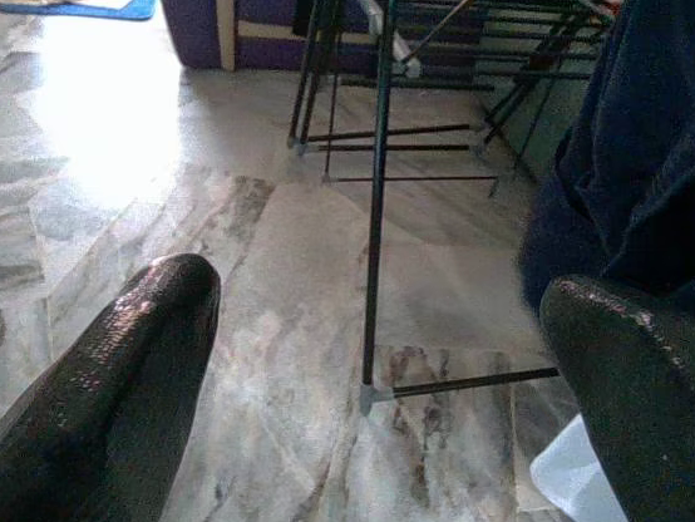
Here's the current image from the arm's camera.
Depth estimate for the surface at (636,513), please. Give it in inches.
About 3.0 inches
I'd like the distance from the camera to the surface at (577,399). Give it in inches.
About 3.7 inches
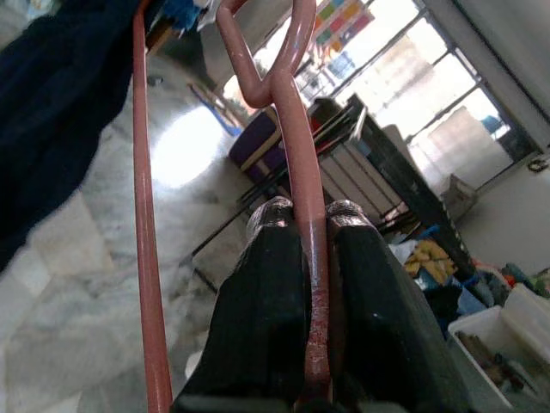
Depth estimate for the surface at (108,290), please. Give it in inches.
About 40.7 inches
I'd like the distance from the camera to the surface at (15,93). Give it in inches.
About 10.1 inches
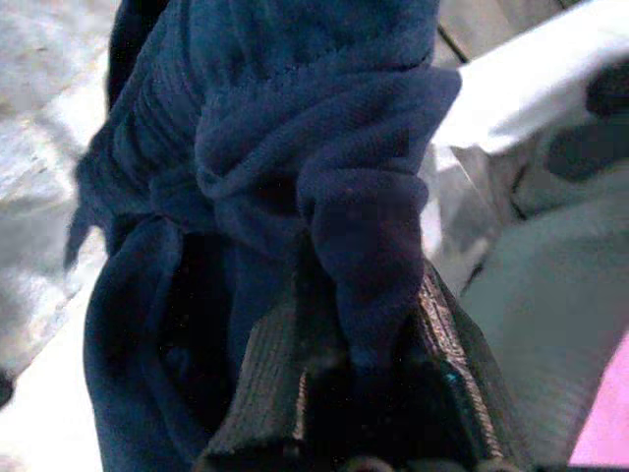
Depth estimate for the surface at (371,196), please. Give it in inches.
About 2.5 inches
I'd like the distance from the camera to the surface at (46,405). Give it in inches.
About 25.2 inches
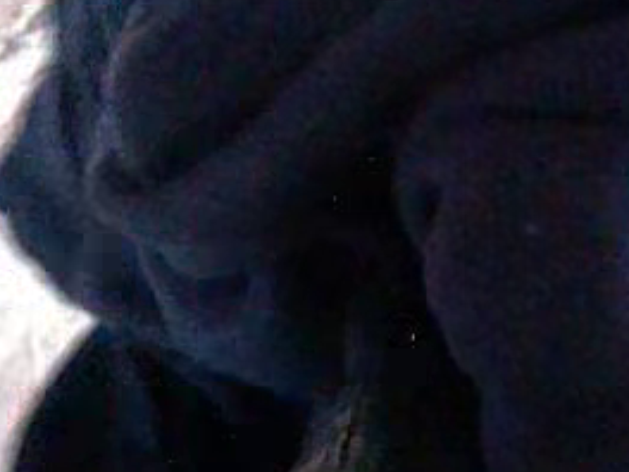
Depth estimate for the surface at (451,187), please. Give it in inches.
About 2.4 inches
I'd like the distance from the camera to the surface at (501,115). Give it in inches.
About 2.4 inches
